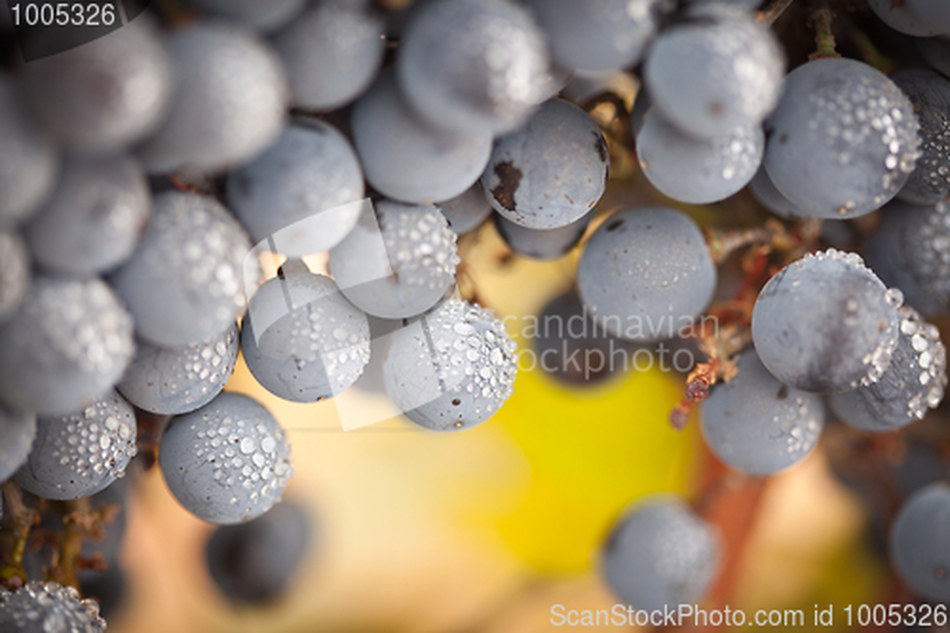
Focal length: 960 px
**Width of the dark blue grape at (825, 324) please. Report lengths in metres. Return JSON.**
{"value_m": 0.013}

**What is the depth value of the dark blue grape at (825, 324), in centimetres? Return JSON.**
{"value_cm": 8.8}

